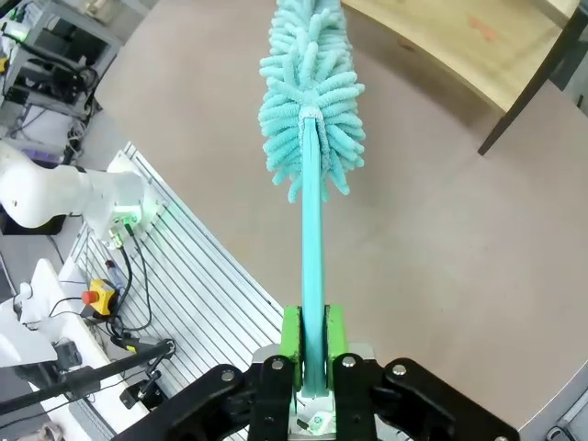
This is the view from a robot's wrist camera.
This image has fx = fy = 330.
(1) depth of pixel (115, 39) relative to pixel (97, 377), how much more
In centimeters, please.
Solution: 122.0
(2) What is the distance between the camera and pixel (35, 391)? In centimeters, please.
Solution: 35.3
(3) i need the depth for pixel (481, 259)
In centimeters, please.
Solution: 44.1
